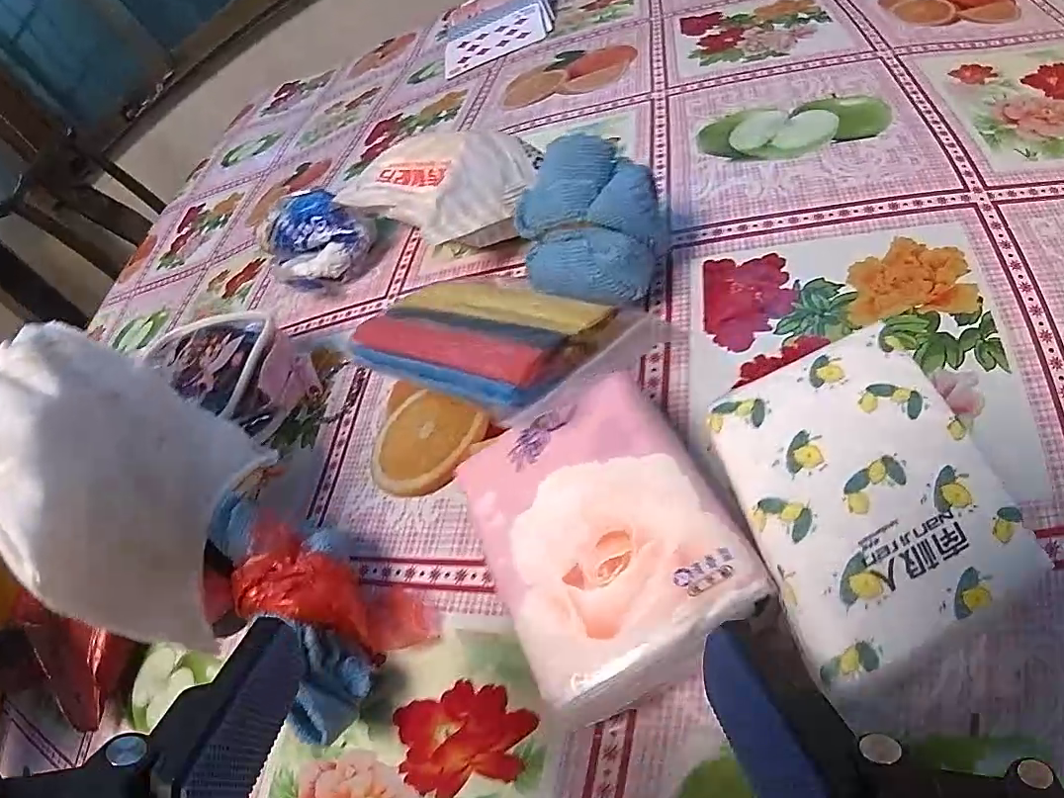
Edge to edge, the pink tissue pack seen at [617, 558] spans 0.053 m.
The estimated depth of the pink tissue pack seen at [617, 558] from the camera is 0.129 m.
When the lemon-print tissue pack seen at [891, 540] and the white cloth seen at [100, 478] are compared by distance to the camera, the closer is the lemon-print tissue pack.
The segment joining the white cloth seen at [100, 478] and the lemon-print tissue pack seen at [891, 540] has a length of 0.201 m.
